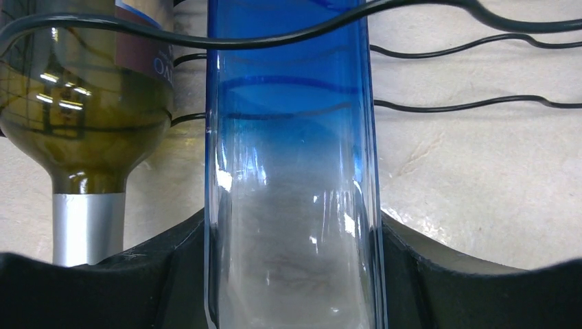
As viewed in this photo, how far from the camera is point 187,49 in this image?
0.647 feet

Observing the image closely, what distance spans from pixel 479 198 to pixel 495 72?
84mm

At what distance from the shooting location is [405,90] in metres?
0.195

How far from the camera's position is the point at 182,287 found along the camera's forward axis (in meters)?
0.085

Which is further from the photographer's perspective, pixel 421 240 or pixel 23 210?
pixel 23 210

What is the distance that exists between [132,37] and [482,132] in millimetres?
206

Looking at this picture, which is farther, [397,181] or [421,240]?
[397,181]

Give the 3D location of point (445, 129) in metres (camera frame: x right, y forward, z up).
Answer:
(0.097, 0.193, 0.025)

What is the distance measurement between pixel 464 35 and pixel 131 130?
0.211 m

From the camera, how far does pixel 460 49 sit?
19.6 centimetres

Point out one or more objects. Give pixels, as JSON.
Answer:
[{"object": "blue wine bottle", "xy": [295, 137]}]

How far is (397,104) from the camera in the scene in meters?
0.194

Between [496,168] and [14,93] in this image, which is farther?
[496,168]

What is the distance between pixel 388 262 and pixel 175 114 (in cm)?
16.1

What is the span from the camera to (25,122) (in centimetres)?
12.5

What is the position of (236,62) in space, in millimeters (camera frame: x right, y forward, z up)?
(-25, 122, 44)

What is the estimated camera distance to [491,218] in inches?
7.38

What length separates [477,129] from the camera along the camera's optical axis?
19.3 centimetres
